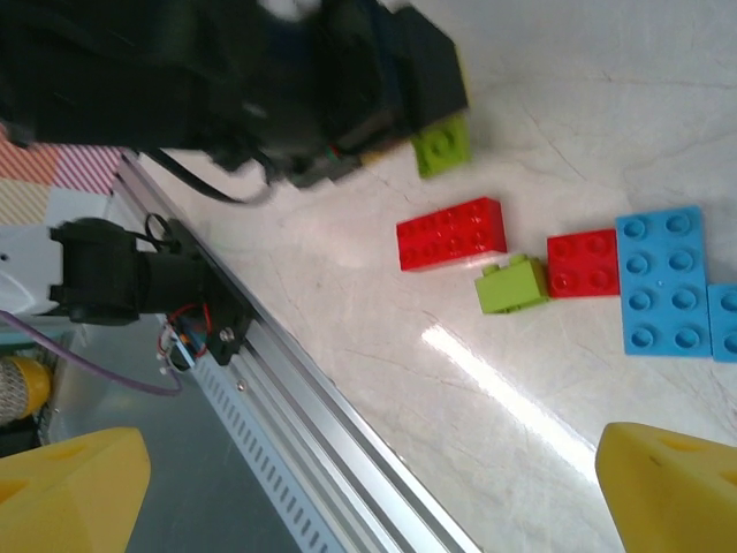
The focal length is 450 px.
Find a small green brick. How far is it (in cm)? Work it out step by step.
Pixel: (511, 285)
Edges: (477, 294), (546, 275)
Apparent span = √((546 - 477)² + (294 - 275)²) = 72 px
Actual span ≈ 3.5 cm
Distance from the camera = focal length × actual span / apparent span = 450 × 3.5 / 72 = 21.9 cm
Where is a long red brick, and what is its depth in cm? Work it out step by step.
Pixel: (450, 234)
Edges: (398, 245), (502, 223)
Apparent span = √((502 - 398)² + (245 - 223)²) = 106 px
Actual span ≈ 6.6 cm
Distance from the camera = focal length × actual span / apparent span = 450 × 6.6 / 106 = 28.0 cm
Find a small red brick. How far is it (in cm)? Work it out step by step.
Pixel: (583, 263)
Edges: (581, 233), (583, 297)
Apparent span = √((583 - 581)² + (297 - 233)²) = 64 px
Actual span ≈ 3.1 cm
Distance from the camera = focal length × actual span / apparent span = 450 × 3.1 / 64 = 21.8 cm
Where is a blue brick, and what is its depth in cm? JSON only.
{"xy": [663, 282], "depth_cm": 19.2}
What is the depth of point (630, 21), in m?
0.225
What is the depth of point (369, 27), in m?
0.165
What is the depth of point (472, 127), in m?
0.280
